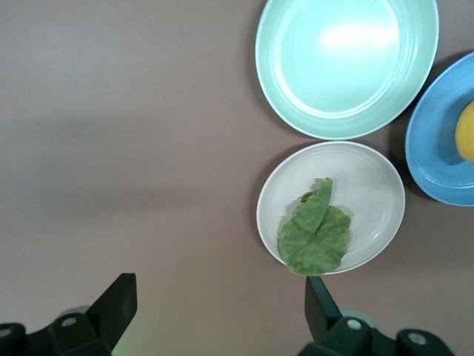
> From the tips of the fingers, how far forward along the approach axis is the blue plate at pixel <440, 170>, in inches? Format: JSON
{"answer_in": 8.6}
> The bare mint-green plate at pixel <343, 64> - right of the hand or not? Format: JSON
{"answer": true}
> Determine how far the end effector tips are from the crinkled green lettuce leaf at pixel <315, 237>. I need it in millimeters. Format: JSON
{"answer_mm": 276}
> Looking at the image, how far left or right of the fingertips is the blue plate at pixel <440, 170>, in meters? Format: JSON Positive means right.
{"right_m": 0.277}
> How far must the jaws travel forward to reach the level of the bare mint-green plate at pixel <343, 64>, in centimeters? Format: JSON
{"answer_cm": 19.0}
